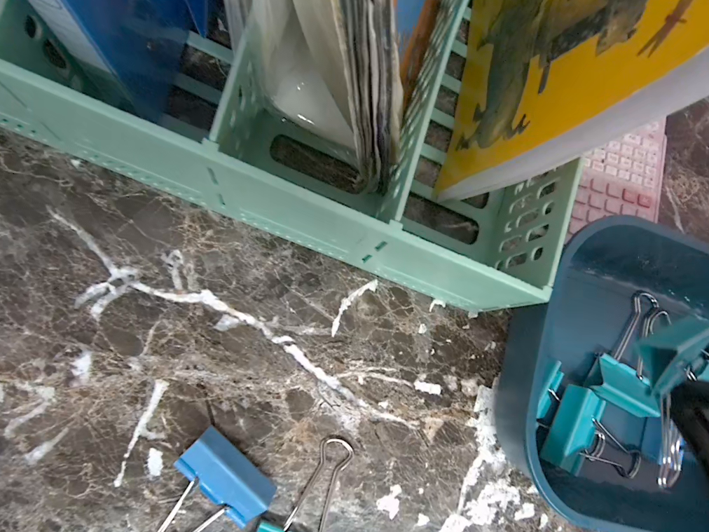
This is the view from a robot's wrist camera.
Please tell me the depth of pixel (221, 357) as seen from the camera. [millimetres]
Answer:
275
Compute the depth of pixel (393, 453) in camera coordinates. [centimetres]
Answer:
28.2
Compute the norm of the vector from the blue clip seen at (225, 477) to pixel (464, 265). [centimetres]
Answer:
16.1
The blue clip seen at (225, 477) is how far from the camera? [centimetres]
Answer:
24.9
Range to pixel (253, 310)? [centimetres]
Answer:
28.2
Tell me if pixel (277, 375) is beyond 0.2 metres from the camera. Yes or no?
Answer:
yes
